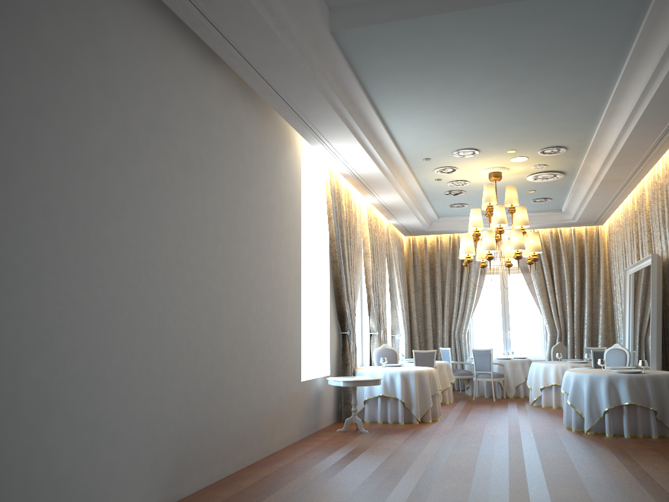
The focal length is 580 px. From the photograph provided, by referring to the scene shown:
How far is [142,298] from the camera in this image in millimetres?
4589

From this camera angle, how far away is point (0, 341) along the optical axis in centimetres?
328

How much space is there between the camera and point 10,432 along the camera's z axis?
131 inches

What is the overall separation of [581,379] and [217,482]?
5470mm

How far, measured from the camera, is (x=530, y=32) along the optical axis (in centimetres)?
571

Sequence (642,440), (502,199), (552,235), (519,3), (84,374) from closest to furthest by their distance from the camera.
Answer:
1. (84,374)
2. (519,3)
3. (642,440)
4. (502,199)
5. (552,235)

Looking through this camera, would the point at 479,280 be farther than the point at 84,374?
Yes

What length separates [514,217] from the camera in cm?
1046

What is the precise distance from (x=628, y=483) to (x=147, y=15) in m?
5.99

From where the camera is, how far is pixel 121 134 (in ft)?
14.5

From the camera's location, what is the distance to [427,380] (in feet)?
31.0

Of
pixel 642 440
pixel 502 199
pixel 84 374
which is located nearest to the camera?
pixel 84 374

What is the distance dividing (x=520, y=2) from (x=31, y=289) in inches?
181

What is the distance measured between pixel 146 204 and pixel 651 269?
7.81m

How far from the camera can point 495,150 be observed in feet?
30.5

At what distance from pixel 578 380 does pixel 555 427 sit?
84 centimetres

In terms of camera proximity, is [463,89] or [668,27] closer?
[668,27]

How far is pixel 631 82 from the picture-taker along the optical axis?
22.1ft

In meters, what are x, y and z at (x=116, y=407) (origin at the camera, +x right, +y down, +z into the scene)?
(-1.59, 1.14, 4.22)

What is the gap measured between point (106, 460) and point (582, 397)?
674 cm

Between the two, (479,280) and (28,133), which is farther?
(479,280)

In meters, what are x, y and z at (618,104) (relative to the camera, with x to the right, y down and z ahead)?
(3.62, -1.86, 7.38)

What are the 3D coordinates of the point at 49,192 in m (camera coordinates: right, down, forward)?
(-1.81, -0.37, 3.69)
